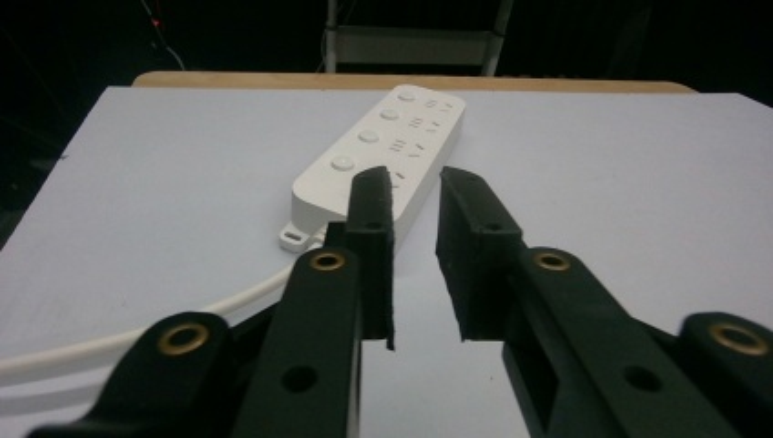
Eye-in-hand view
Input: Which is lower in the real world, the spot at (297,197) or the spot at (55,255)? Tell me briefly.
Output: Of the spot at (297,197) and the spot at (55,255), the spot at (55,255) is lower.
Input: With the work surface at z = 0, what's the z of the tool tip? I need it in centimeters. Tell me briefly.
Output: To bring its tips level with the work surface, the hand must descend 8.8 cm.
